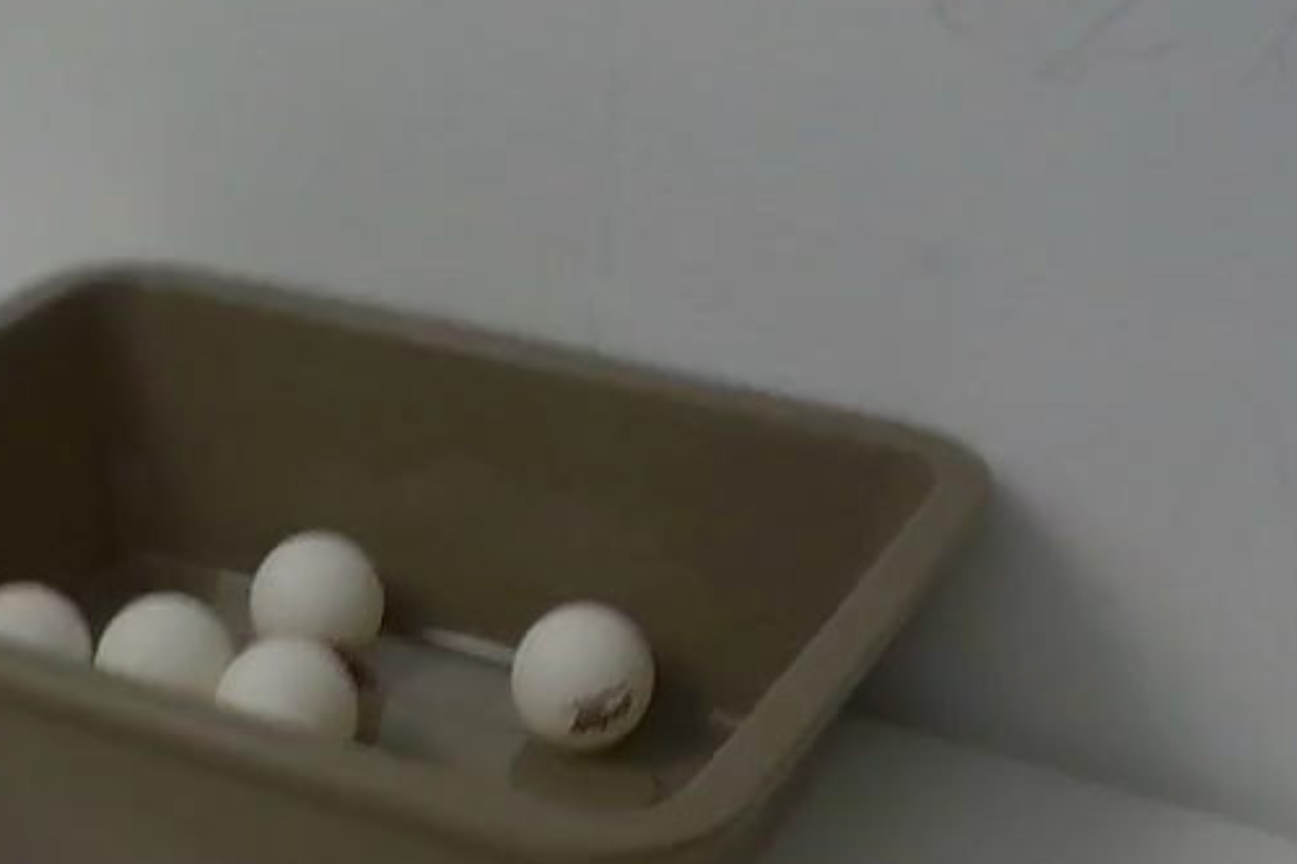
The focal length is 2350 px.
Input: Is the table tennis ball at (584, 675) small enough across to fit a 2 inches opening?
Output: yes
